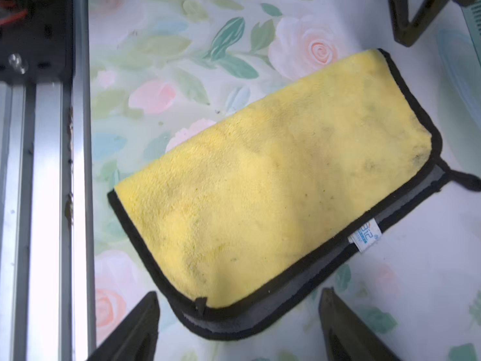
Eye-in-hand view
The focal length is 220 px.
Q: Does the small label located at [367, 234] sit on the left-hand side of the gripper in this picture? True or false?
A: False
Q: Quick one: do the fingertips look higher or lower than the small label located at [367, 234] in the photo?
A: Lower
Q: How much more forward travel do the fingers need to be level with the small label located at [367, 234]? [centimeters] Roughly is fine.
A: 9
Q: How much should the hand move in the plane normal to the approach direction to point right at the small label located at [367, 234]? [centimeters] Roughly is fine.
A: right: 12, then down: 4
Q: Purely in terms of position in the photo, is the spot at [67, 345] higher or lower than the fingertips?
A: Lower
